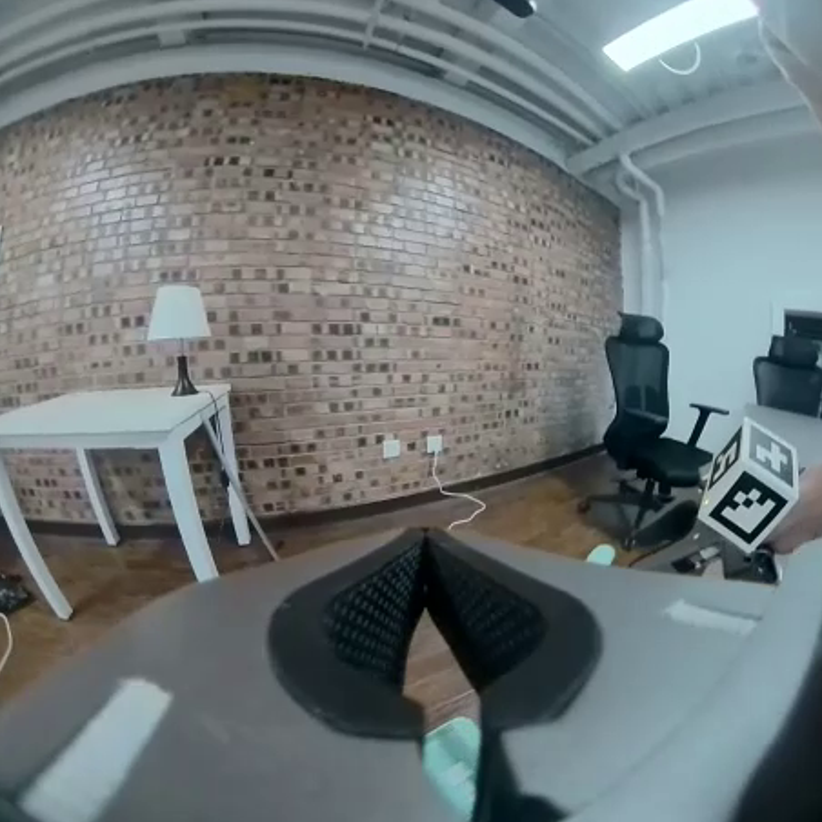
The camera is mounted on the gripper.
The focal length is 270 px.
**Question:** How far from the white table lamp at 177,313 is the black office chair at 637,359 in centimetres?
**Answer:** 211

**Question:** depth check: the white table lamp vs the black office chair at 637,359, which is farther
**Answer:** black office chair

